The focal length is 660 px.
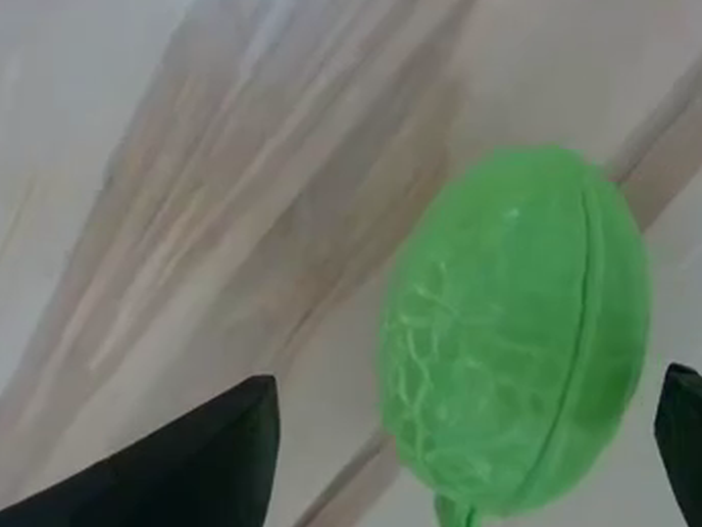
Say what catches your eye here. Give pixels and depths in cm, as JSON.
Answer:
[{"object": "light green melon", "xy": [515, 333], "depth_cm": 10.3}]

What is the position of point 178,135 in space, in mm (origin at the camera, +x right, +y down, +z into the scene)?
(-37, -27, 147)

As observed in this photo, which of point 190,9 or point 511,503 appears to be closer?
point 511,503

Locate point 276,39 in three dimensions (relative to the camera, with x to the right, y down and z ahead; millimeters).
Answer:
(-15, -46, 140)

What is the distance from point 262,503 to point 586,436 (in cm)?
5.4

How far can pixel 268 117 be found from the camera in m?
0.144

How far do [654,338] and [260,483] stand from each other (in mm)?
95

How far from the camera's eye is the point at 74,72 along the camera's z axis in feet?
0.483

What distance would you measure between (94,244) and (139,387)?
0.117 ft

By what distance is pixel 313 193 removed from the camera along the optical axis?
0.479 feet

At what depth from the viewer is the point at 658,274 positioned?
0.140 m

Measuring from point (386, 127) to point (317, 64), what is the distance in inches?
0.76

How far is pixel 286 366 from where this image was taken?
0.514 ft

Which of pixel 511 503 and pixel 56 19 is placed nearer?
pixel 511 503

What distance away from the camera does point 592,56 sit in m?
0.131

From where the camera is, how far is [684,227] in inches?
5.38

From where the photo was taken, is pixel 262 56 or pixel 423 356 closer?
pixel 423 356

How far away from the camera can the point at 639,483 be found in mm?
152
